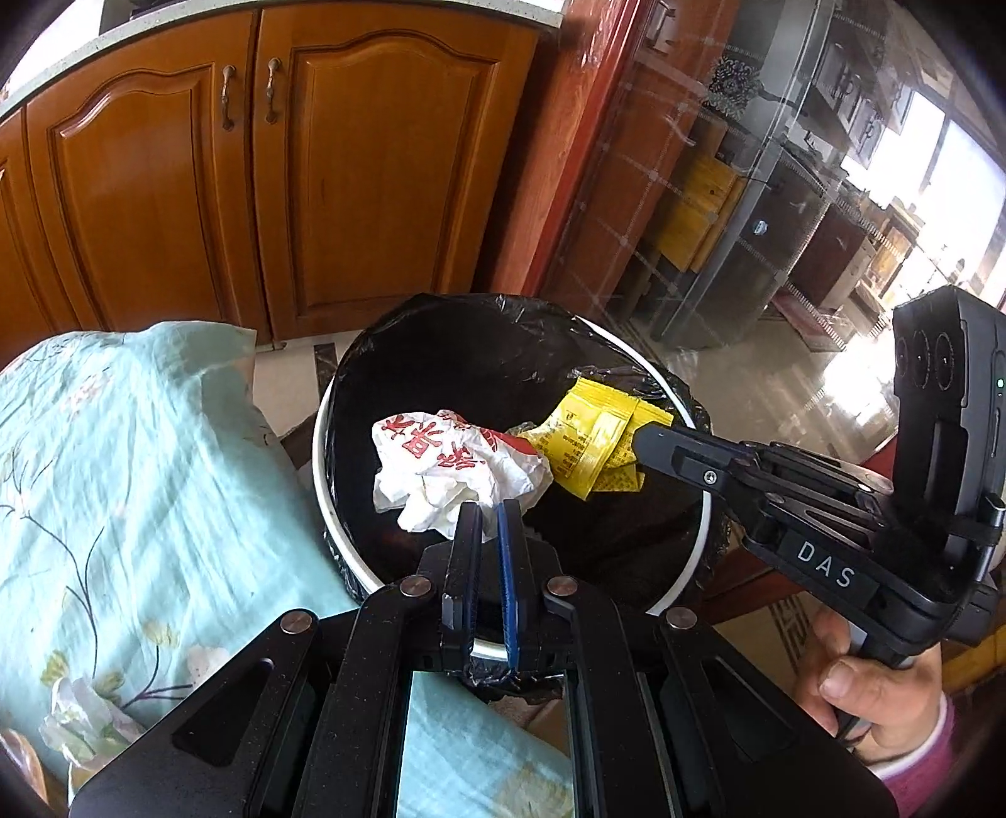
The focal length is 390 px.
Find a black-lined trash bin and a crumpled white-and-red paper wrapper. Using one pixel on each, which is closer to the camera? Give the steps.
Black-lined trash bin: at (629, 362), depth ≈ 23.7 cm
Crumpled white-and-red paper wrapper: at (453, 469), depth ≈ 12.1 cm
Comparison: 12.1 < 23.7
Closer: crumpled white-and-red paper wrapper
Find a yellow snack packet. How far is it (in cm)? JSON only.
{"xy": [595, 441], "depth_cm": 15.7}
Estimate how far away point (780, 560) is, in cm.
7.6
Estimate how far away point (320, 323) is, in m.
0.783
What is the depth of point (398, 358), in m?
0.206
